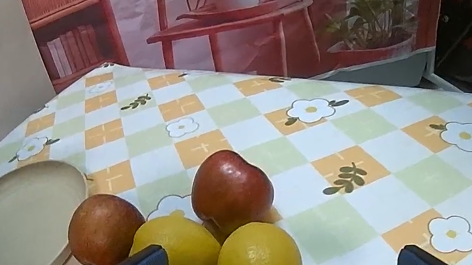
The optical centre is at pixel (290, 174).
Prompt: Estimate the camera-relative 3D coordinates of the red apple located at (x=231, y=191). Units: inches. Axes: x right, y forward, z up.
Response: (-1.4, 10.5, -1.0)

